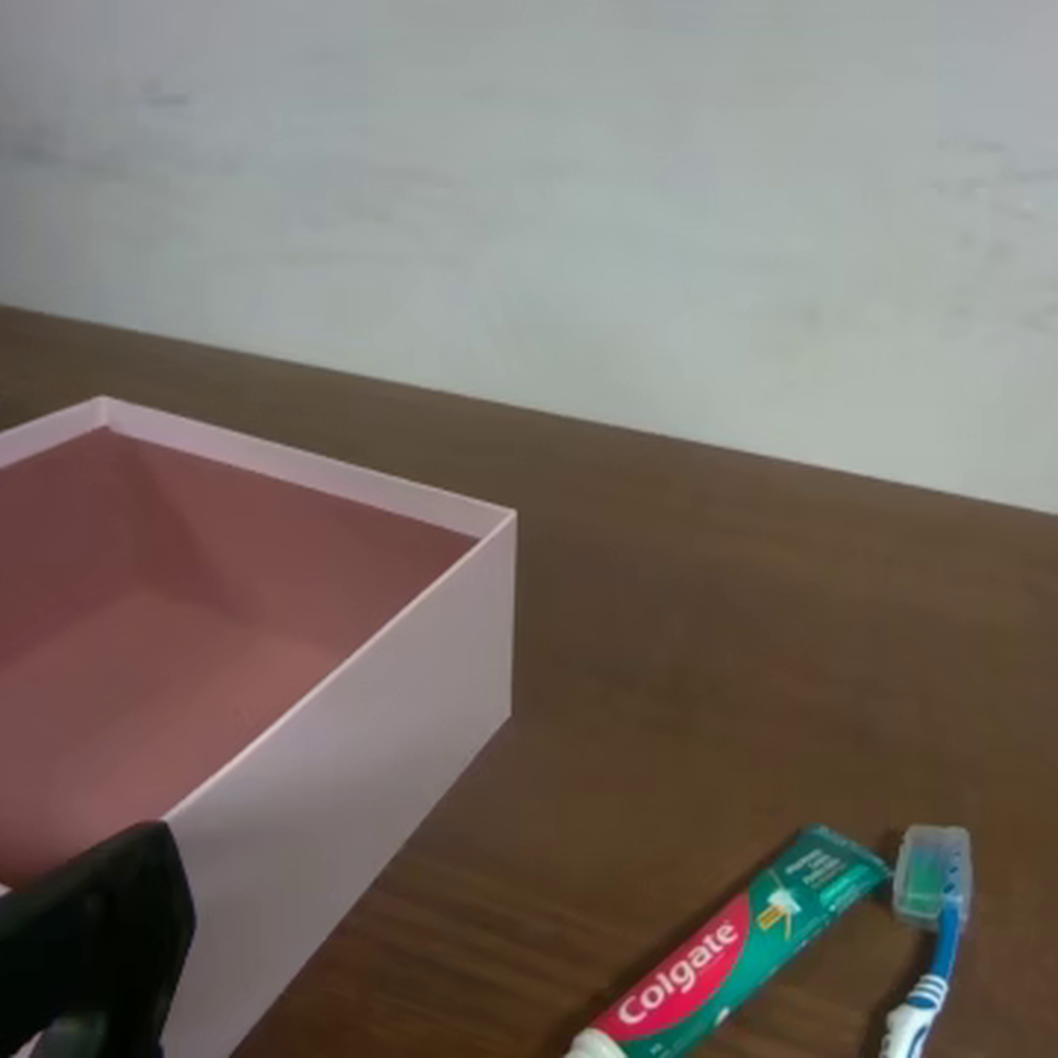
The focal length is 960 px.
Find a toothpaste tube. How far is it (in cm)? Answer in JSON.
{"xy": [677, 1003], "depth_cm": 26.1}
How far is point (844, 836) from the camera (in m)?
0.342
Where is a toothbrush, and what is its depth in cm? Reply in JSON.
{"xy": [933, 856], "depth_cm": 32.0}
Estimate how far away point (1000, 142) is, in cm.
52.1
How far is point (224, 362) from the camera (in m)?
0.694
